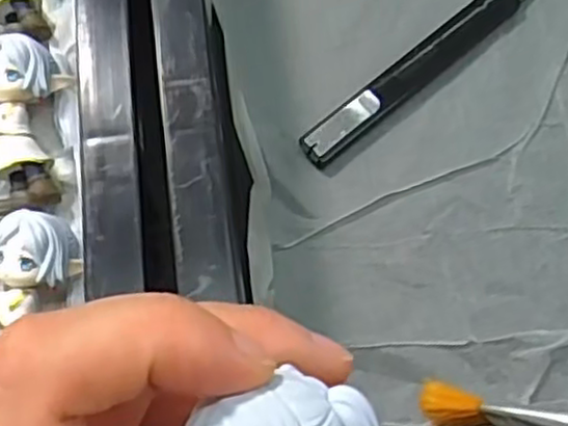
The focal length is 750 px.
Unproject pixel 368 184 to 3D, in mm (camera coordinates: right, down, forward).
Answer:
(34, -11, 300)

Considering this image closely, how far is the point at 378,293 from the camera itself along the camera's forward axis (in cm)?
28.7

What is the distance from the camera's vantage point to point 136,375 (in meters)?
0.108

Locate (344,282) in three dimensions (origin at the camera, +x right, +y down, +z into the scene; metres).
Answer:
(0.023, 0.027, 0.290)

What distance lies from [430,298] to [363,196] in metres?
0.047

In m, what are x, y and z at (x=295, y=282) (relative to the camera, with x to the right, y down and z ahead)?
(0.005, 0.027, 0.291)

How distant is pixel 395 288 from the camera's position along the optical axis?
0.944 feet

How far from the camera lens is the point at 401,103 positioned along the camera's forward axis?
0.311 meters

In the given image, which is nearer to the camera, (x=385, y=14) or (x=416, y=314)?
(x=416, y=314)

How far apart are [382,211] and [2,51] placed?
0.498 feet

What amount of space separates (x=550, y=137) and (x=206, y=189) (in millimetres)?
169

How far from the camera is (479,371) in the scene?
277 millimetres

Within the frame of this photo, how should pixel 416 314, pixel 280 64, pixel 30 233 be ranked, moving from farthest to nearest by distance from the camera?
pixel 280 64 > pixel 416 314 > pixel 30 233

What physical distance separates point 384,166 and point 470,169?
1.38 inches

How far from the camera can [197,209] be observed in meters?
0.205

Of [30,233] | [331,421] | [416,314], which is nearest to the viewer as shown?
[331,421]

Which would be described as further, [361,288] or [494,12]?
[494,12]

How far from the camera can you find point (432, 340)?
278 millimetres

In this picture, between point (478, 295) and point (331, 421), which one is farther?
point (478, 295)

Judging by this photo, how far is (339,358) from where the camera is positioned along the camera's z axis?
143 mm

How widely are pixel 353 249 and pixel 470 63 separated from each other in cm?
9.8

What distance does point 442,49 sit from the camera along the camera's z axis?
12.44 inches

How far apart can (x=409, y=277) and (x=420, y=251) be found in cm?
1.1
